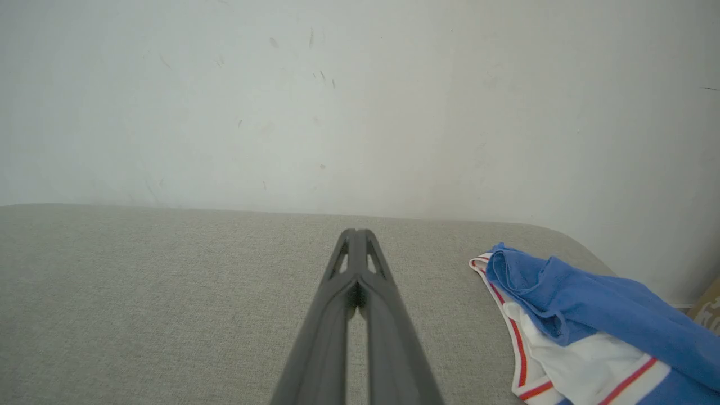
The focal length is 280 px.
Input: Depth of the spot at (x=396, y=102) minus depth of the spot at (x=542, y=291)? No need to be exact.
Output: 23 cm
